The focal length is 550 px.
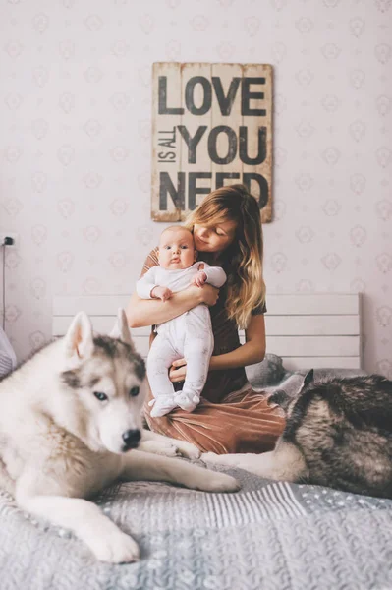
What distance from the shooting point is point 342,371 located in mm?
3252

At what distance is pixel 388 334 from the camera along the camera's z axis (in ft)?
12.5

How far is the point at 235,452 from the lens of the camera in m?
1.53

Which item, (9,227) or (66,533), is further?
(9,227)

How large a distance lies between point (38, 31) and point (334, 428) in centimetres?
357

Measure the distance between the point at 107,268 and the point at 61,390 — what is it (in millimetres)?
2759

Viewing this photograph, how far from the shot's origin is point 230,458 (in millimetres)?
1425

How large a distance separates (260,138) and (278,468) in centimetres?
288

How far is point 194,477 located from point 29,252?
2865 mm

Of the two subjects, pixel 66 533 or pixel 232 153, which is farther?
pixel 232 153

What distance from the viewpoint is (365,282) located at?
3773 millimetres

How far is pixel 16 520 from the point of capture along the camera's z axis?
3.23 ft

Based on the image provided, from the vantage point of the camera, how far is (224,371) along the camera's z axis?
184cm

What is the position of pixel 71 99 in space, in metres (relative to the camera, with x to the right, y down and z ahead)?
(-0.86, -1.34, 3.75)

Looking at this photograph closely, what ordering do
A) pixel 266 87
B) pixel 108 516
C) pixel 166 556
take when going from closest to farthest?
pixel 166 556
pixel 108 516
pixel 266 87

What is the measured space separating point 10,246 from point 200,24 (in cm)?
200

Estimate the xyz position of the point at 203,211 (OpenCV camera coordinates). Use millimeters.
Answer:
(27, -290, 1908)

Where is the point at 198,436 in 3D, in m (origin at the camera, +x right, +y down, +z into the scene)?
(0.01, 0.40, 1.55)

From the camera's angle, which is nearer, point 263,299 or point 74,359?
point 74,359

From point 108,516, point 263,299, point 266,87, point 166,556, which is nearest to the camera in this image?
point 166,556

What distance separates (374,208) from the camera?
3.77m

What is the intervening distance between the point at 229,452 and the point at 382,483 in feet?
1.63

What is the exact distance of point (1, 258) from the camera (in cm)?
373
